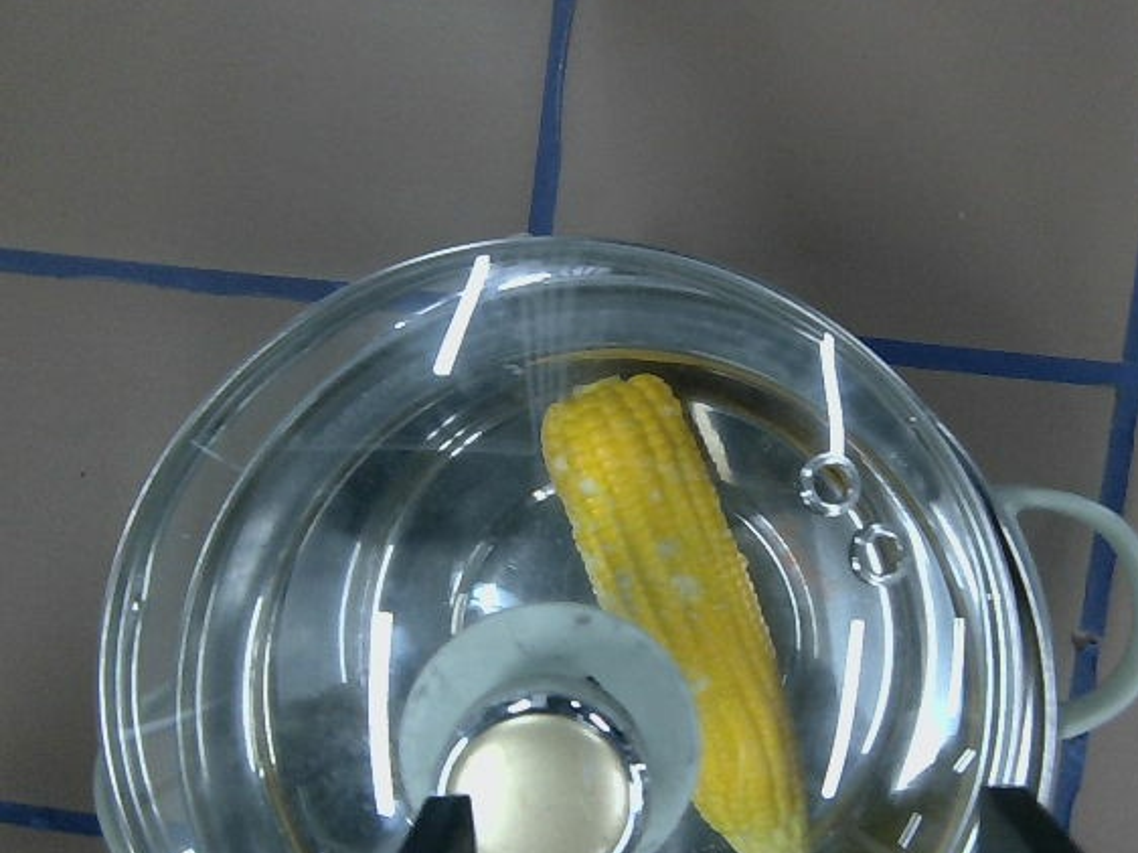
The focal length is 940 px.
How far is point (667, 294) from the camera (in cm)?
25.4
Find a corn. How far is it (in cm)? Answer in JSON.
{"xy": [628, 469], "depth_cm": 28.5}
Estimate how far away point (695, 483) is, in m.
0.294
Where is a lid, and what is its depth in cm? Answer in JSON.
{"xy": [353, 509], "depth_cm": 28.6}
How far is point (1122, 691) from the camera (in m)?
0.259
